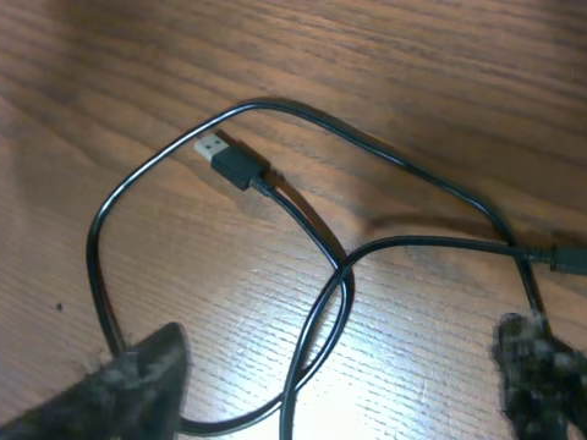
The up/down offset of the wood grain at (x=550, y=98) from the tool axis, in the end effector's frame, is 49 mm up.
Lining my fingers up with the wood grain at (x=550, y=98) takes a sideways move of 89 mm right.
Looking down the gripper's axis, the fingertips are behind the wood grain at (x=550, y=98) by 96 mm.
